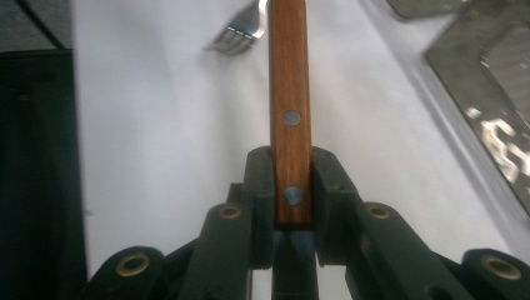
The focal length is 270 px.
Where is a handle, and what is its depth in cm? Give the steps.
Pixel: (288, 94)
Endpoints: (270, 114), (308, 113)
Size in pixels = √((308 − 270)² + (114 − 113)²) = 38 px
Real size ≈ 1.3 cm
Distance from the camera = focal length × real size ÷ size in pixels = 270 × 1.3 ÷ 38 = 9.2 cm
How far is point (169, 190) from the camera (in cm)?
14.1
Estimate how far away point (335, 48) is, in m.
0.200
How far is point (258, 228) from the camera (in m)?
0.071
